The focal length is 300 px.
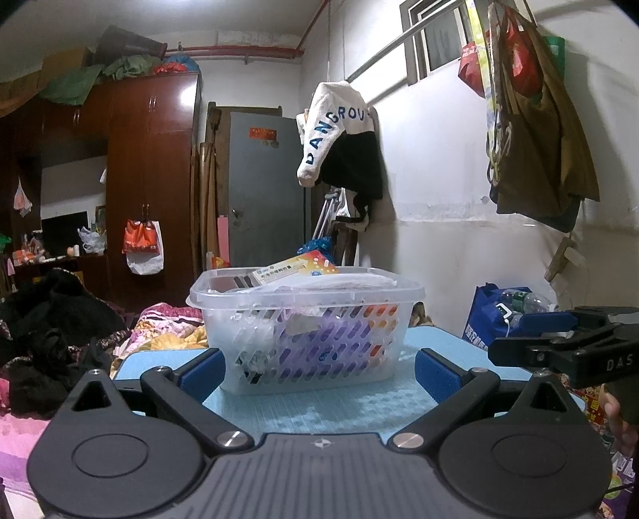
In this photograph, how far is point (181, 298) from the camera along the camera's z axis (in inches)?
91.75

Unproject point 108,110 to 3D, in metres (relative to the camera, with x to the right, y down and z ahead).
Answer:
(-1.827, -1.507, 1.755)

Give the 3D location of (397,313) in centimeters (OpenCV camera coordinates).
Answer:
(9.5, 3.6, 35.8)

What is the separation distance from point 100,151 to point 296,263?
2855 millimetres

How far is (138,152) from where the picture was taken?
1962 millimetres

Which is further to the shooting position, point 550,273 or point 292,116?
point 292,116

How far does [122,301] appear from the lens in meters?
2.16

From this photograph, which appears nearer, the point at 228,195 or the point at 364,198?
the point at 364,198

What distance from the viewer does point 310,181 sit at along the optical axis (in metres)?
1.37

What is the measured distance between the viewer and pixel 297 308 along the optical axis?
0.32 metres

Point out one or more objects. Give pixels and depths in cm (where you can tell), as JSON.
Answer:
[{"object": "light blue table", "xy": [319, 407], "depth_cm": 31.9}, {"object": "clear plastic basket", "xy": [307, 331]}, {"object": "blue bag", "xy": [483, 317], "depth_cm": 77.1}, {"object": "flat medicine box", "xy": [295, 270], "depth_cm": 44.1}]

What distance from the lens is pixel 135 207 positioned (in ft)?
6.75

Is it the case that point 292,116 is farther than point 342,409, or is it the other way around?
point 292,116

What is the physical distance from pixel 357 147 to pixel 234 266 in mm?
1716

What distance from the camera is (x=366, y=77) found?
4.938ft

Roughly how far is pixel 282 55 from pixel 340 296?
334.8 centimetres

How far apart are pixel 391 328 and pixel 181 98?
2626 mm

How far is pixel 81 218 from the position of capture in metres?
2.06
